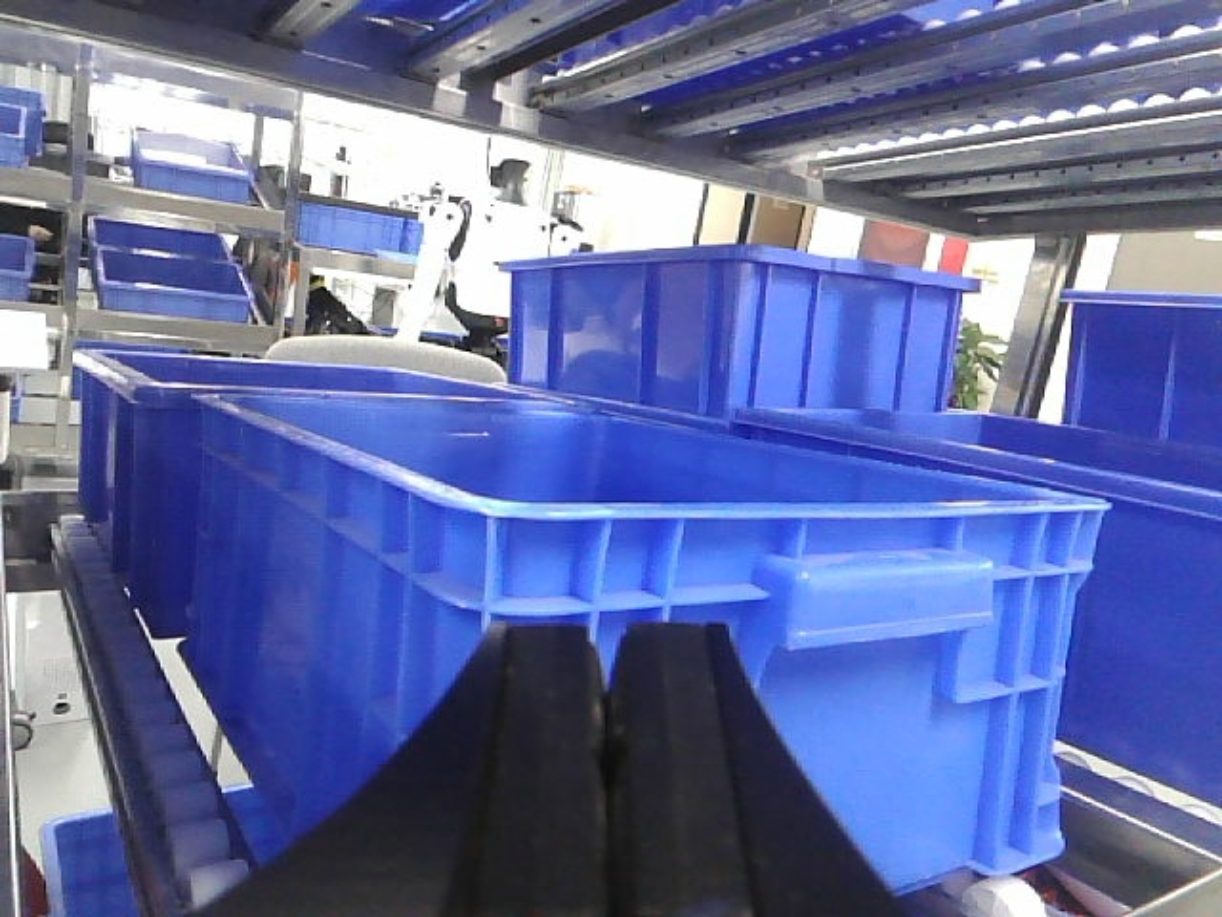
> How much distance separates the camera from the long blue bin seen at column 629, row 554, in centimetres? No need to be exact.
29 cm.
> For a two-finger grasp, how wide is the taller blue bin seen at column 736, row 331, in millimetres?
Somewhere near 146 mm.
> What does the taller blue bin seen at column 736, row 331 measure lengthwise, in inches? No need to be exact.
Maybe 20 in.
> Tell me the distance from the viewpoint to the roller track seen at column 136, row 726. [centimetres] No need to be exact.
Approximately 52 cm.
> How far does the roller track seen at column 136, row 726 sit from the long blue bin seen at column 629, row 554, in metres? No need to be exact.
roughly 0.37 m
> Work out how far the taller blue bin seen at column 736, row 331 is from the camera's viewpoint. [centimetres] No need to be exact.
The camera is 84 cm from the taller blue bin seen at column 736, row 331.
